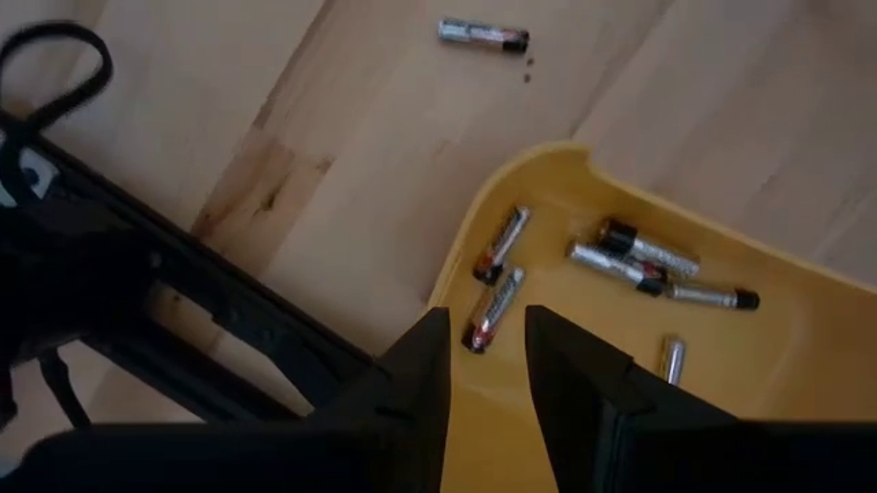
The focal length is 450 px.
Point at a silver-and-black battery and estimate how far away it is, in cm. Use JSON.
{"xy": [647, 275], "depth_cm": 21.5}
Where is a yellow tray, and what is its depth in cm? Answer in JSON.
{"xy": [781, 360], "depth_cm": 23.0}
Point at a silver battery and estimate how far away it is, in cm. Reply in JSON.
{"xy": [674, 344], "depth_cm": 22.9}
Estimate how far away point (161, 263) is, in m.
0.218
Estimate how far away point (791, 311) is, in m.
0.226
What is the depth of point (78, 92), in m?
0.194
